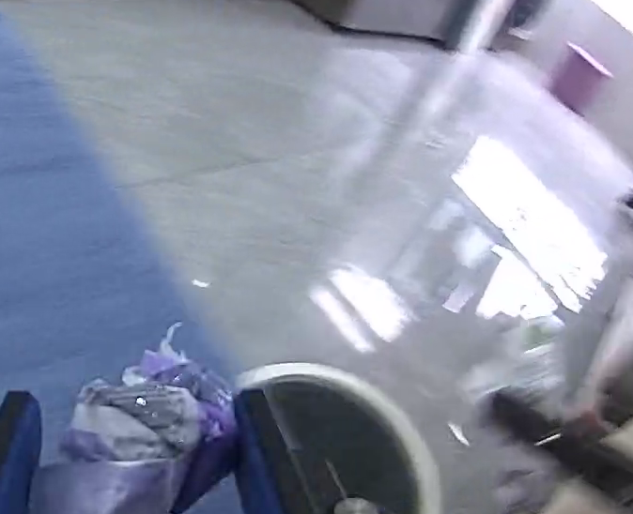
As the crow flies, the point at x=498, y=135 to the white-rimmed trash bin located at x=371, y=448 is 1.9 m.
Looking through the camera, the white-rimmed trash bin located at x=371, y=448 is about 0.6 m away.
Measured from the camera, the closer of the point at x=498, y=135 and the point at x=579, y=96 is the point at x=498, y=135.
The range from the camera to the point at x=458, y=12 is 2.6 m.
